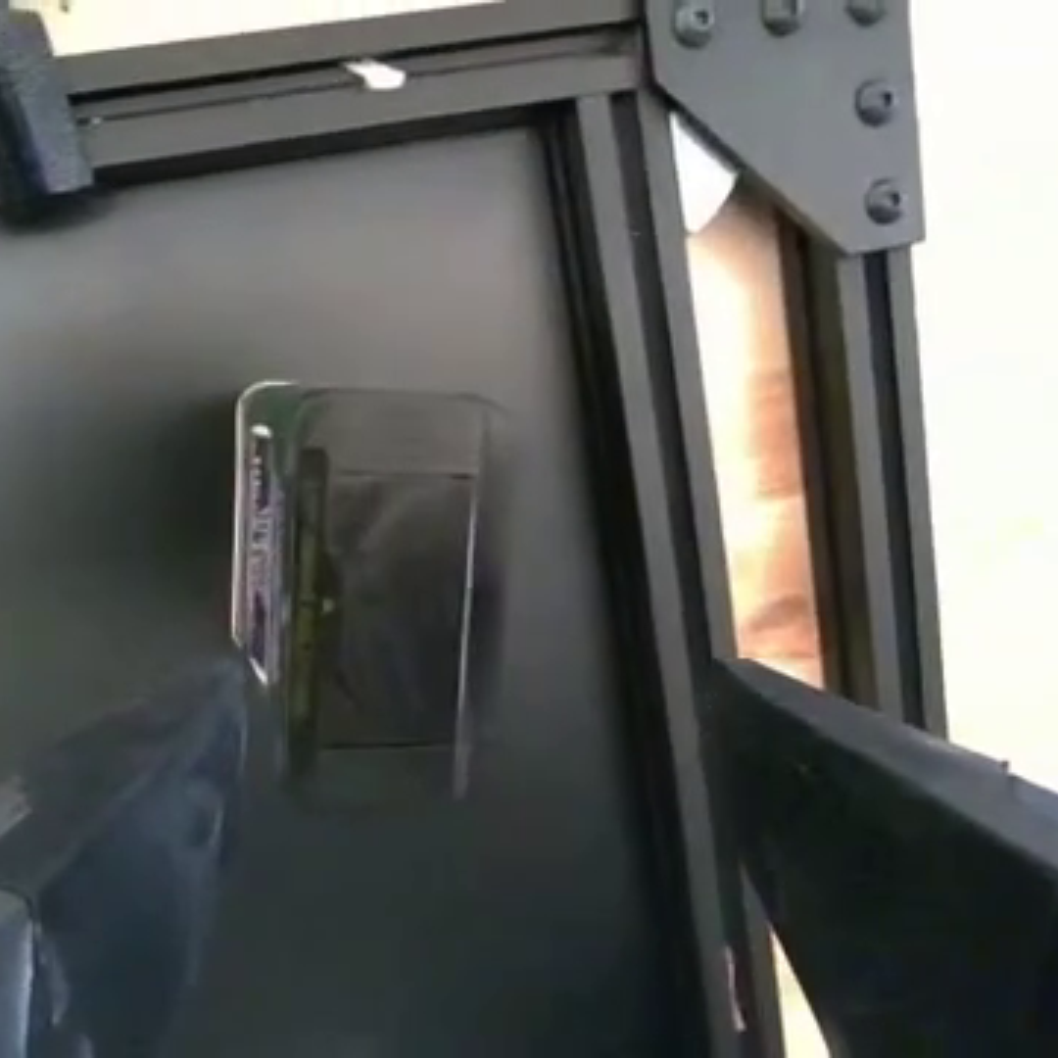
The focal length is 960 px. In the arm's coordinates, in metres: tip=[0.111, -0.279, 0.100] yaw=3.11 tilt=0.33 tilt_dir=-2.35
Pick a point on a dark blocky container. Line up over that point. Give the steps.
Dark blocky container: pixel (362, 589)
Spot straight below the gripper: (439, 660)
Gap right in the image ≈ -0.011 m
Gap up in the image ≈ 0.010 m
Image right, in the arm's axes = (cos(yaw), sin(yaw)) = (cos(3.11), sin(3.11)) = (-1.000, 0.032)
Image up, in the arm's axes = (-sin(yaw), cos(yaw)) = (-0.032, -1.000)
Move = gap right × image right + gap up × image up = -0.011 × (-1.000, 0.032) + 0.010 × (-0.032, -1.000) = (0.011, -0.010) m
Goal = tip + move = (0.111, -0.279) + (0.011, -0.010) = (0.122, -0.289) m
Length of the move = √(0.011² + (-0.010)²) = 0.015 m
Lined up already (within 0.02 m)? 0.015 < 0.02, so yes
